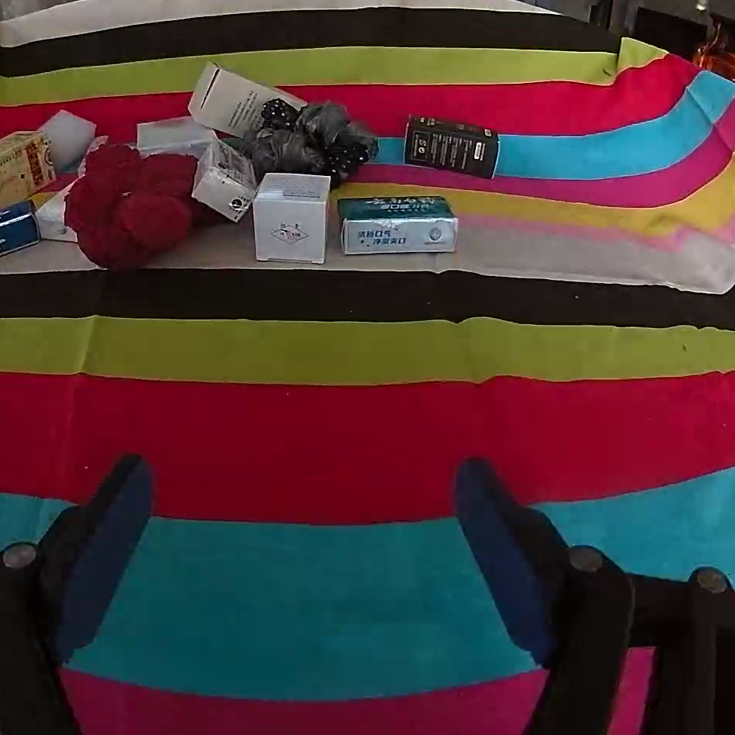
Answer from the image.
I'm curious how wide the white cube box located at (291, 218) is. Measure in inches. Roughly 1.6 in.
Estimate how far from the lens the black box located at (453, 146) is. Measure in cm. Roughly 38.0 cm.
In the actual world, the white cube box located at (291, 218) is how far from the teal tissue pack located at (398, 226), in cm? Roughly 6.3 cm.
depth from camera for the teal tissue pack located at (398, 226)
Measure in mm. Roughly 271 mm.
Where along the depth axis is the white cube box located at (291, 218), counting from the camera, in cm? Roughly 25.9 cm.
